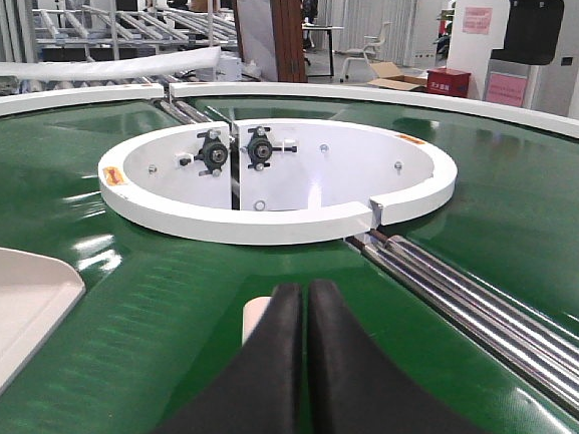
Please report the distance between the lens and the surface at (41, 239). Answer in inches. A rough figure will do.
approx. 26 in

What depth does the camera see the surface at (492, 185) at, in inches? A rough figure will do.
approx. 36 in

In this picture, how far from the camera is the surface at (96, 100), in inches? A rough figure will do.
approx. 56 in

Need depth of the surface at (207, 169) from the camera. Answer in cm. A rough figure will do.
approx. 110 cm

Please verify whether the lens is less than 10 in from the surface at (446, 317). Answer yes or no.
no

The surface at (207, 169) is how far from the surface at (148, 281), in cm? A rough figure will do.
approx. 55 cm

